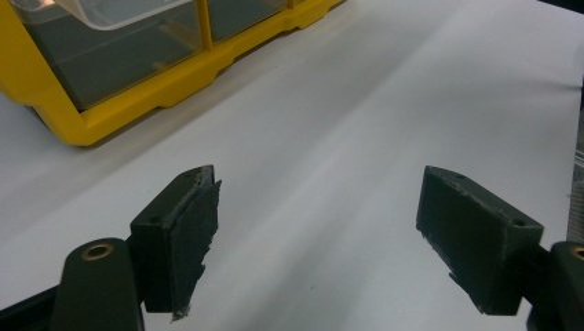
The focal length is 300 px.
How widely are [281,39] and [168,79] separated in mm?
152

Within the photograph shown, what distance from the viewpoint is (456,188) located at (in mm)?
87

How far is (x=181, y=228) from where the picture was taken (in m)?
0.070

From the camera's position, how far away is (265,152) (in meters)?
0.244

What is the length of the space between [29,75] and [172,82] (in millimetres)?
97

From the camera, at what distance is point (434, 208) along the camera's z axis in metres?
0.096

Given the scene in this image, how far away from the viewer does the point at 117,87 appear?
0.227 m

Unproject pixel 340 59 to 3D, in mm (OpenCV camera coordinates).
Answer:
(54, -117, 330)

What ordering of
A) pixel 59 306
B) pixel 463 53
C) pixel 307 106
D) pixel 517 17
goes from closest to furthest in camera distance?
pixel 59 306, pixel 307 106, pixel 463 53, pixel 517 17

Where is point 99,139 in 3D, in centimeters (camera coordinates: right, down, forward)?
(-15.4, -2.1, 23.8)

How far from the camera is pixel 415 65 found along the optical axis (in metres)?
0.335

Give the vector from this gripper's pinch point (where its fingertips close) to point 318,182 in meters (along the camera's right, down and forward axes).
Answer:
(0.011, 0.006, 0.117)

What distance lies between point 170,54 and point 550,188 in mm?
333

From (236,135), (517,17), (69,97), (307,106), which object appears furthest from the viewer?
(517,17)

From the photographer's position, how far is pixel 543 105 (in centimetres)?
31.0

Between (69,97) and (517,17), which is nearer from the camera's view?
(69,97)

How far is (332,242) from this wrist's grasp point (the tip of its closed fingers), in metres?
0.101

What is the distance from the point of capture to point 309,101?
0.285m

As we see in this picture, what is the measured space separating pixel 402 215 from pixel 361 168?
48 mm

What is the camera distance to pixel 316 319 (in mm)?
173

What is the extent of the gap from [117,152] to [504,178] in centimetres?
31.3

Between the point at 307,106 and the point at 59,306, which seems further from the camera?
the point at 307,106

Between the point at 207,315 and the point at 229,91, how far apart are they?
0.194 metres

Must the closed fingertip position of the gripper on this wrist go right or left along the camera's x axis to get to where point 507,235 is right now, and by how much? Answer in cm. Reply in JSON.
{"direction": "right", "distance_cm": 4.1}

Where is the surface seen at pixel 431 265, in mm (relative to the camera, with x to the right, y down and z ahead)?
(93, 66, 197)

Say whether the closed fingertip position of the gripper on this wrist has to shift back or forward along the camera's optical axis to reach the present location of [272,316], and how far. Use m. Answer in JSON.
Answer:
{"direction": "forward", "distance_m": 0.059}

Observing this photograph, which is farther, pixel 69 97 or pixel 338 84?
pixel 338 84
